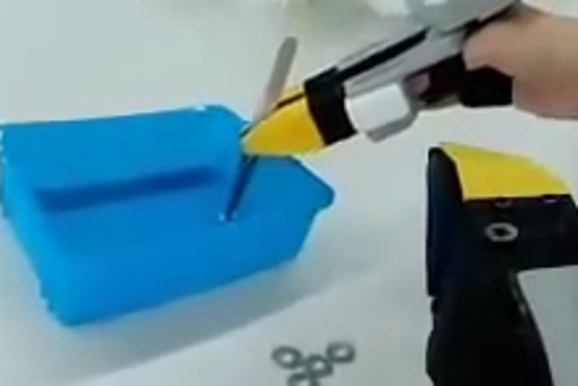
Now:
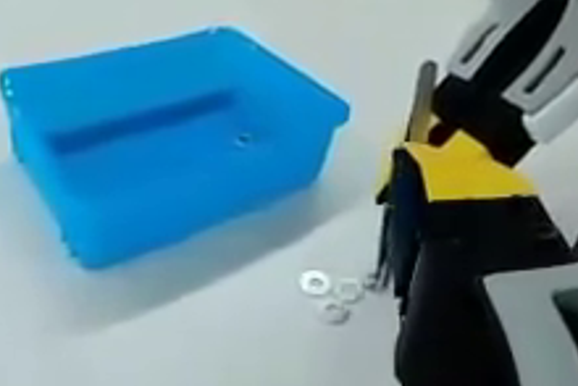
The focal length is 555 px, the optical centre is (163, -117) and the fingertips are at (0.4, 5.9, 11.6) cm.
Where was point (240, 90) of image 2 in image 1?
[225, 167]
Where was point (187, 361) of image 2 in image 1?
out of view
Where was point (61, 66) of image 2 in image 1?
[54, 127]
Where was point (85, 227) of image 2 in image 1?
[65, 283]
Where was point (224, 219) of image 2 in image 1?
[201, 289]
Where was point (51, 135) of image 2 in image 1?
[39, 192]
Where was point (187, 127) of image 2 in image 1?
[171, 198]
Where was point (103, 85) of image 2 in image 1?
[92, 149]
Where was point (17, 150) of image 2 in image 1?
[2, 203]
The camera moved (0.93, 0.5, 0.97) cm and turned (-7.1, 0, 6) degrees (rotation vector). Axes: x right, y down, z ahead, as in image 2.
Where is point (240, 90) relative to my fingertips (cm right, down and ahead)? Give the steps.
In image 1: (225, 167)
Lens distortion: too large to triangulate
Depth by eye ~ 36.5 cm
Right of the camera ~ 5.3 cm
Down from the camera ~ 14.4 cm
From the fingertips = (right, down, depth) - fingertips = (5.3, 14.4, 36.5) - (0.4, 5.9, 11.6) = (4.9, 8.5, 24.9) cm
Between the fingers? no
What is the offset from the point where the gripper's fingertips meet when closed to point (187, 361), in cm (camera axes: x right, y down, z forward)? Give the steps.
In image 1: out of view, so can't triangulate
Depth by eye ~ 17.0 cm
Right of the camera ~ 1.0 cm
Down from the camera ~ 20.3 cm
From the fingertips = (right, down, depth) - fingertips = (1.0, 20.3, 17.0) - (0.4, 5.9, 11.6) = (0.6, 14.4, 5.4) cm
Between the fingers? no
